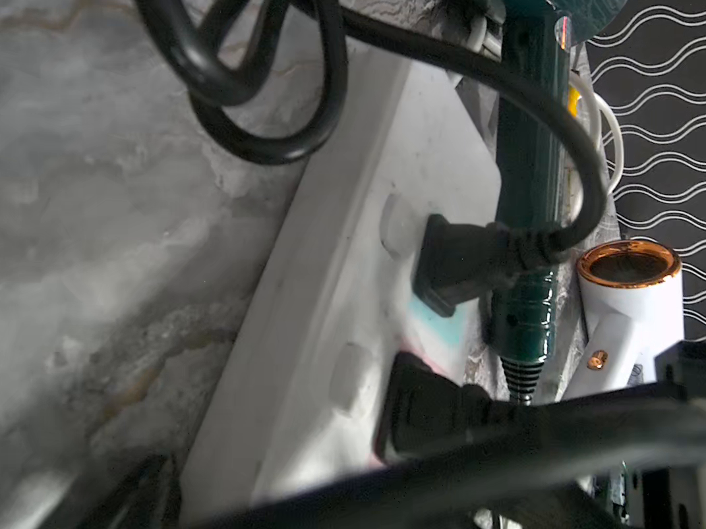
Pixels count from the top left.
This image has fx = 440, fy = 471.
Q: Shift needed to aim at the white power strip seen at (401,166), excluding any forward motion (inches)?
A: Right 0.6 inches; up 1.8 inches
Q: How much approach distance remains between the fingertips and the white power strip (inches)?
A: 2.4 inches
